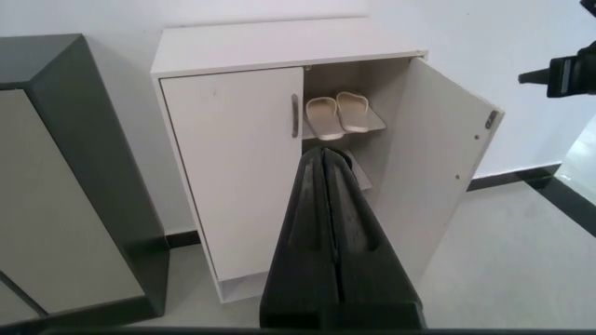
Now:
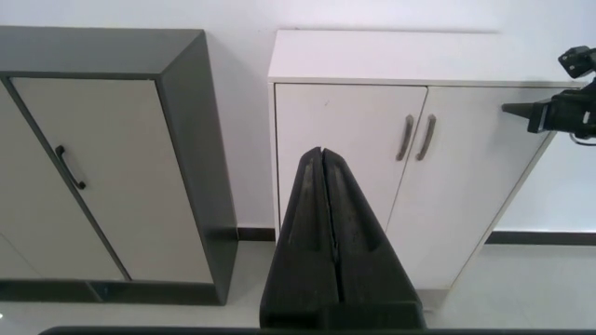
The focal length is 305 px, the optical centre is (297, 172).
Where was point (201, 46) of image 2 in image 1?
[82, 50]
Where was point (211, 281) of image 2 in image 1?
[143, 293]
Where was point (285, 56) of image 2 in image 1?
[168, 52]
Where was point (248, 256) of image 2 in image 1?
[181, 262]
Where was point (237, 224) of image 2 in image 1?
[165, 232]
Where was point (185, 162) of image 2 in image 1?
[82, 172]
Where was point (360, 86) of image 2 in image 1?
[242, 72]
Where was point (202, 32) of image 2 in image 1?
[81, 36]
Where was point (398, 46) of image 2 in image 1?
[279, 34]
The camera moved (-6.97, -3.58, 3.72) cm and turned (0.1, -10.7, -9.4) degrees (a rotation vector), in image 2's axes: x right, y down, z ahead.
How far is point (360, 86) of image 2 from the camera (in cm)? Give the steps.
Match in image 1: (242, 72)
Lens distortion: small
Without the rotation = (242, 72) rotated by (-0.1, 10.7, 9.4) degrees = (316, 71)
Parallax in x = 316 − 360 = -44 px
Pixels from centre = 316 − 297 = 19 px
Depth = (focal length × move right − pixels from centre × move ahead) / parallax = (305 × (-6.97) − 19 × 3.72) / (-44) = (-2125.85 − 70.68) / (-44) = -2196.53 / (-44) = 49.9 cm
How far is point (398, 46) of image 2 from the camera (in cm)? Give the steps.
Match in image 1: (279, 34)
Lens distortion: small
Without the rotation = (279, 34) rotated by (-0.1, 10.7, 9.4) degrees = (359, 36)
Parallax in x = 359 − 398 = -39 px
Pixels from centre = 359 − 297 = 62 px
Depth = (focal length × move right − pixels from centre × move ahead) / parallax = (305 × (-6.97) − 62 × 3.72) / (-39) = (-2125.85 − 230.64) / (-39) = -2356.49 / (-39) = 60.4 cm
